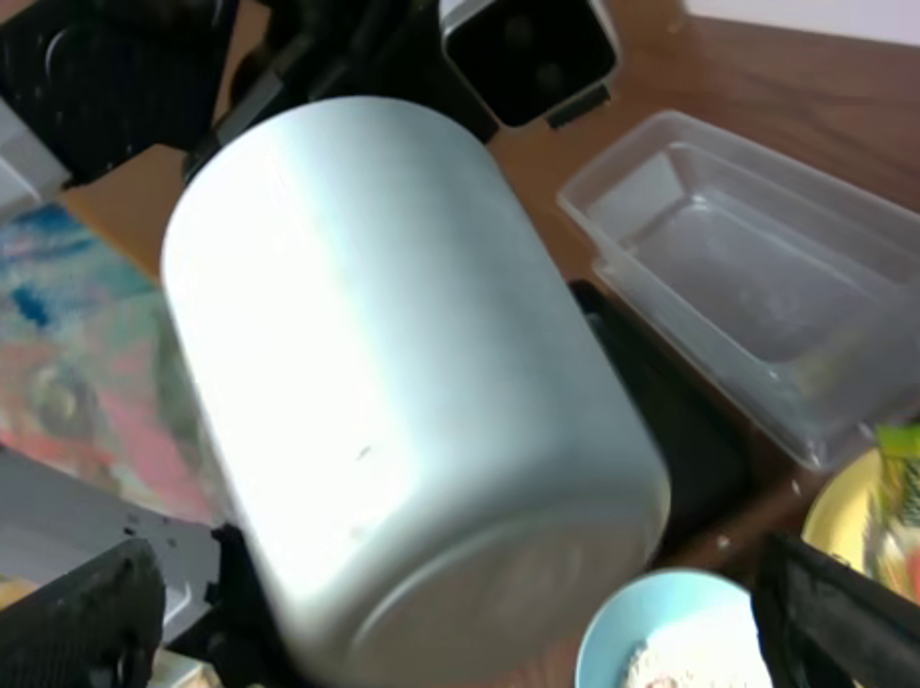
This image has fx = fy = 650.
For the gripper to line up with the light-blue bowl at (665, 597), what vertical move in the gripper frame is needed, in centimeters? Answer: down 22.2
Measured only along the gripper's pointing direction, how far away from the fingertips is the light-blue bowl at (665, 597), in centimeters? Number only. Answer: 22.2
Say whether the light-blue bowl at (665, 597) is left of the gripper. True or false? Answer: false
